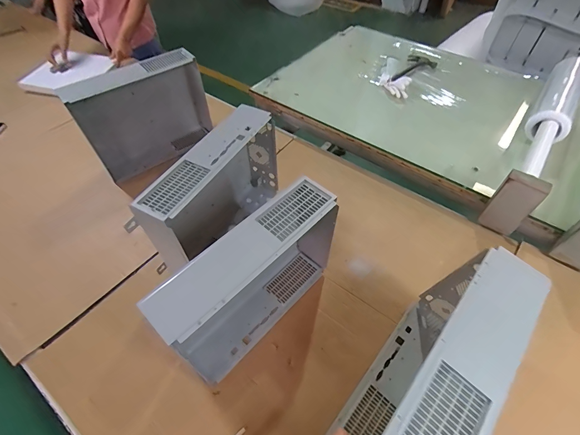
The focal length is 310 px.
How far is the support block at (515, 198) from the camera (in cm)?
88.8
